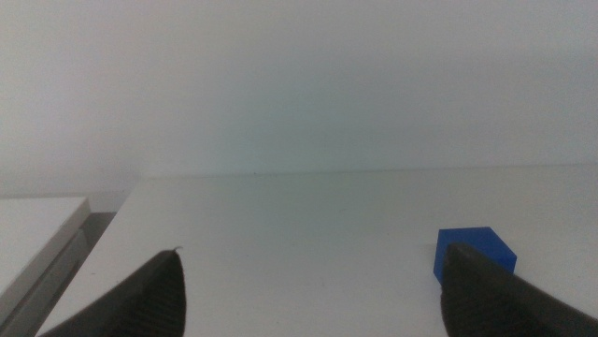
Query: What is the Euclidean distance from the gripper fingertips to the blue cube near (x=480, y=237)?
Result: roughly 32.2 centimeters
